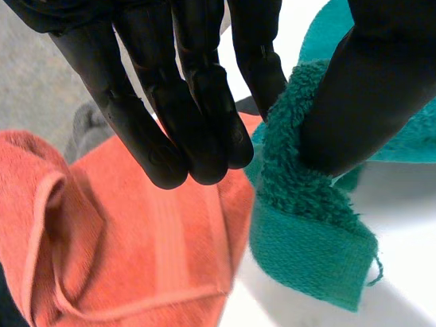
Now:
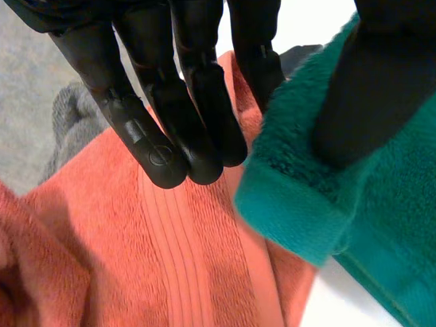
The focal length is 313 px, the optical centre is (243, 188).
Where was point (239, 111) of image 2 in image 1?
hidden
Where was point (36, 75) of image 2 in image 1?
[41, 91]
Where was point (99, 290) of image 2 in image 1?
[107, 235]
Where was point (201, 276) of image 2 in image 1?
[179, 228]
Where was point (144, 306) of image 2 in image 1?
[138, 247]
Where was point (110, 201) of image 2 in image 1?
[123, 177]
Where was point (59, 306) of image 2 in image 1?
[83, 239]
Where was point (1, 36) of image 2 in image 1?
[20, 59]
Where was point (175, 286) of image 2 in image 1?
[161, 234]
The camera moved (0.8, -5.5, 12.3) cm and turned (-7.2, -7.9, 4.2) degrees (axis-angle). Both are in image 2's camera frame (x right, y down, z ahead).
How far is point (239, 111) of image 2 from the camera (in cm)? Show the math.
In image 1: hidden, so can't triangulate
Depth: about 21.2 cm
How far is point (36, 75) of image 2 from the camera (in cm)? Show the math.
In image 1: (41, 91)
Lens distortion: small
Without the rotation = (41, 91) rotated by (7.2, 7.9, -4.2) degrees = (83, 69)
Shift in x = 83 - 36 = 47 px
Pixels from centre = 83 - 243 = -160 px
Depth = (focal length * move right - pixels from centre * move ahead) / shift = (313 * 0.8 - (-160) * 12.3) / 47 = (250.4 - (-1968)) / 47 = 2218.4 / 47 = 47.2 cm
